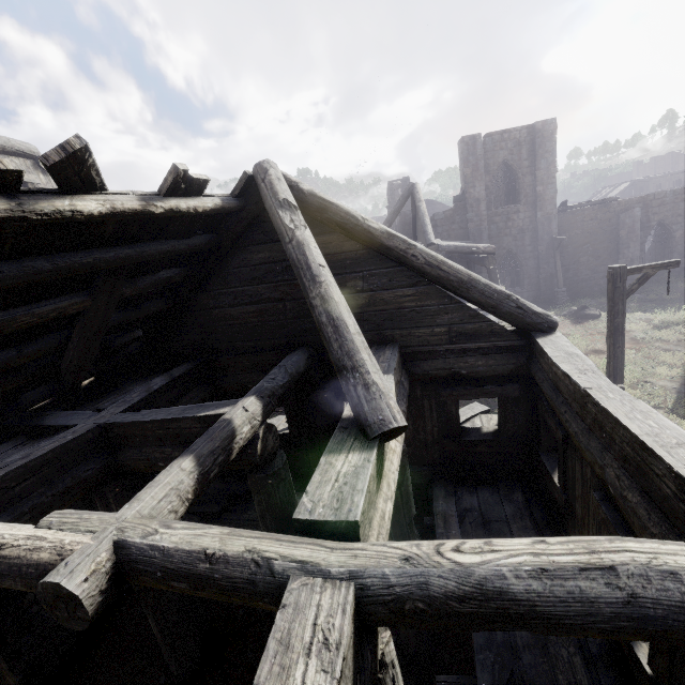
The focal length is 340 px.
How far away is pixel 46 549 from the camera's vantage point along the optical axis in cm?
243

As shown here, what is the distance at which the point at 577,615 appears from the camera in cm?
166

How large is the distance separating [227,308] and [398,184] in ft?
97.6

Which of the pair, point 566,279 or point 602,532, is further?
point 566,279

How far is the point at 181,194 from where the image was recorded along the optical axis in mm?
4453

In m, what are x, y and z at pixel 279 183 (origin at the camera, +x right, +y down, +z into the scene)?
(-0.94, -2.39, 5.15)

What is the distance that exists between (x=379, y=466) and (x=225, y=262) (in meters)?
4.95

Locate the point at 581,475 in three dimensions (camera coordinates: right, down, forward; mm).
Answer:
(2998, 1670, 4293)

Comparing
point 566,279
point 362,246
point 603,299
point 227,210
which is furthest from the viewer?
point 566,279

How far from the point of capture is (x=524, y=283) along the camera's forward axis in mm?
25594

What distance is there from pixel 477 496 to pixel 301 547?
552cm

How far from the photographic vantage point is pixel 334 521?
238cm

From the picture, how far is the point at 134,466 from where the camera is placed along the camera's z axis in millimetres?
4754

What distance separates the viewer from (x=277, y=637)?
1703 millimetres

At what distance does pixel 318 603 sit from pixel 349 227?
498cm

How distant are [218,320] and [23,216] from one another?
4.17 m

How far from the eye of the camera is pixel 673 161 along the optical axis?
67.5 metres

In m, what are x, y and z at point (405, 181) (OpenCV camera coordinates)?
(6.15, -15.83, 33.66)

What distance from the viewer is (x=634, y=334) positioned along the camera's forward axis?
1612 cm

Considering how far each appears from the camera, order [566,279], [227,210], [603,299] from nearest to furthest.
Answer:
[227,210], [603,299], [566,279]

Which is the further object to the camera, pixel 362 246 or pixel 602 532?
pixel 362 246

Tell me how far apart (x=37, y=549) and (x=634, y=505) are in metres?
4.56

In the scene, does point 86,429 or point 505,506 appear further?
point 505,506
